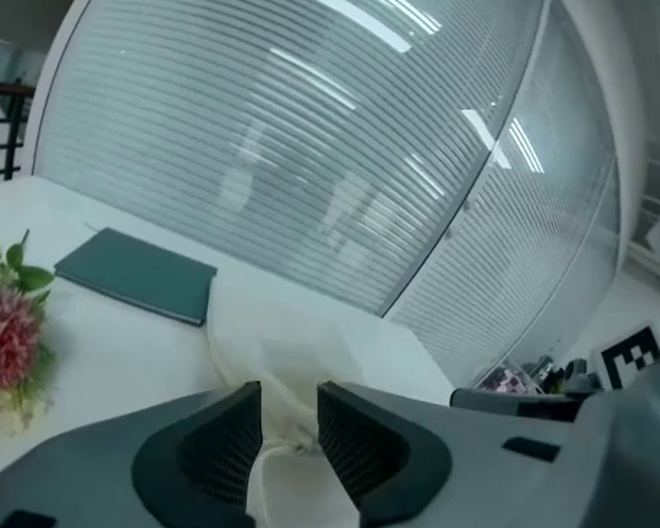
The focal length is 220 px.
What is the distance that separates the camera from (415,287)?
0.652 metres

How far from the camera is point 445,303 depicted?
738mm

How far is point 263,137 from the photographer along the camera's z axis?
39.3 centimetres

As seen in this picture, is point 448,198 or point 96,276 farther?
point 448,198

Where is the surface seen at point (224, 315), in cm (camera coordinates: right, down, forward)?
(-15.2, 7.5, 28.6)

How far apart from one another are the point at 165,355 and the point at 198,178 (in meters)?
0.363

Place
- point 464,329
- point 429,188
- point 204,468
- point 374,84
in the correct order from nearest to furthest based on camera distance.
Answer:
point 204,468
point 374,84
point 429,188
point 464,329

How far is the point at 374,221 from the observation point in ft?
1.778

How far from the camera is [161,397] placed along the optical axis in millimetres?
139

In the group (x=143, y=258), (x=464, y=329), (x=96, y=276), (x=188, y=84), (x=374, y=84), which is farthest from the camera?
(x=464, y=329)

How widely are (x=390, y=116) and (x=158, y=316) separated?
579mm

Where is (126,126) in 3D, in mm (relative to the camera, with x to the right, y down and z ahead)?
(-401, -299, 285)

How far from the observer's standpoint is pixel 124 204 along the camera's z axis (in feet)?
1.122

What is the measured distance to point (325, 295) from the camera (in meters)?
0.589

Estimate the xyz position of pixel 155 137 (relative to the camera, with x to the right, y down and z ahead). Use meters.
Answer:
(-0.341, -0.268, 0.319)

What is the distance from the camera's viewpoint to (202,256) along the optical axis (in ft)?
1.269

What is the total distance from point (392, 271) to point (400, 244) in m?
0.082

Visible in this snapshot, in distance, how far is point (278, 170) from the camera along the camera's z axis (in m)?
0.429

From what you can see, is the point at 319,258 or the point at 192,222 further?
the point at 319,258

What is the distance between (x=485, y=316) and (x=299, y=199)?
92.7cm

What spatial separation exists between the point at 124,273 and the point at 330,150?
440 mm

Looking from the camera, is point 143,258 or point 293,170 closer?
point 143,258

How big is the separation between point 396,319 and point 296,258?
1.291 feet
